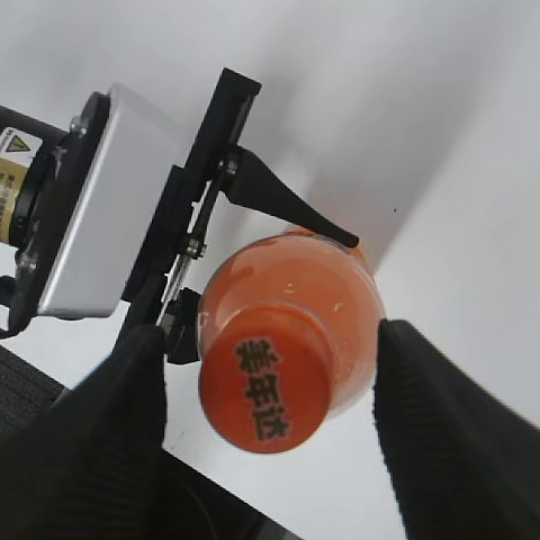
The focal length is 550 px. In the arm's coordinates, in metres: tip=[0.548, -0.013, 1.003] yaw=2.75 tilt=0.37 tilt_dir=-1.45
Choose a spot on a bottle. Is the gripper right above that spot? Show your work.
Bottle: at (288, 320)
Where the gripper would land: (271, 364)
Error right in the image ≈ 0.003 m
Error up in the image ≈ 0.009 m
Image right, in the arm's axes = (cos(yaw), sin(yaw)) = (cos(2.75), sin(2.75)) = (-0.924, 0.382)
Image up, in the arm's axes = (-sin(yaw), cos(yaw)) = (-0.382, -0.924)
Move = error right × image right + error up × image up = 0.003 × (-0.924, 0.382) + 0.009 × (-0.382, -0.924) = (-0.006, -0.007) m
New position = tip + move = (0.548, -0.013) + (-0.006, -0.007) = (0.542, -0.020) m
Length of the move = √((-0.006)² + (-0.007)²) = 0.009 m
Lined up (within 0.02 m)? 0.009 < 0.02, so yes
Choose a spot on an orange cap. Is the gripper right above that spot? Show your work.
Orange cap: at (266, 377)
Where the gripper would land: (271, 364)
Error right in the image ≈ -0.001 m
Error up in the image ≈ -0.003 m
Image right, in the arm's axes = (cos(yaw), sin(yaw)) = (cos(2.75), sin(2.75)) = (-0.924, 0.382)
Image up, in the arm's axes = (-sin(yaw), cos(yaw)) = (-0.382, -0.924)
Move = error right × image right + error up × image up = -0.001 × (-0.924, 0.382) + (-0.003) × (-0.382, -0.924) = (0.002, 0.002) m
New position = tip + move = (0.548, -0.013) + (0.002, 0.002) = (0.550, -0.011) m
Length of the move = √(0.002² + 0.002²) = 0.003 m
Lined up (within 0.02 m)? 0.003 < 0.02, so yes
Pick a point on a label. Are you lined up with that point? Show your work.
Label: at (16, 149)
Where the gripper would land: (271, 364)
Error right in the image ≈ -0.121 m
Error up in the image ≈ 0.055 m
Image right, in the arm's axes = (cos(yaw), sin(yaw)) = (cos(2.75), sin(2.75)) = (-0.924, 0.382)
Image up, in the arm's axes = (-sin(yaw), cos(yaw)) = (-0.382, -0.924)
Move = error right × image right + error up × image up = -0.121 × (-0.924, 0.382) + 0.055 × (-0.382, -0.924) = (0.091, -0.097) m
New position = tip + move = (0.548, -0.013) + (0.091, -0.097) = (0.639, -0.110) m
Length of the move = √(0.091² + (-0.097)²) = 0.133 m
Lined up (within 0.02 m)? 0.133 ≥ 0.02, so no
